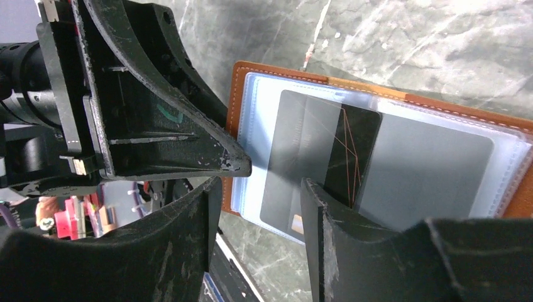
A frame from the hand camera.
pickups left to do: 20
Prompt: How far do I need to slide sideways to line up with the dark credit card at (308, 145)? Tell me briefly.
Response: Estimate: 26 millimeters to the right.

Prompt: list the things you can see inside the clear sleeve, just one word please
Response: card

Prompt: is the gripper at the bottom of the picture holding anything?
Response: it doesn't look like it's gripping anything, its fingers are just open near the clear sleeve.

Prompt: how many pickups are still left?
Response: 20 pickups

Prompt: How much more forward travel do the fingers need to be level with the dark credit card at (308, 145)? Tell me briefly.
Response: About 16 millimeters, forward only.

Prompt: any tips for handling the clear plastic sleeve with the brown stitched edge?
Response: gently, without bending or tearing it

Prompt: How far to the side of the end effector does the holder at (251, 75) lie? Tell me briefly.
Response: Close to 6 millimeters to the left.

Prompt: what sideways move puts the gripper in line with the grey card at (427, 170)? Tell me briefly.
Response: Around 70 millimeters to the right.

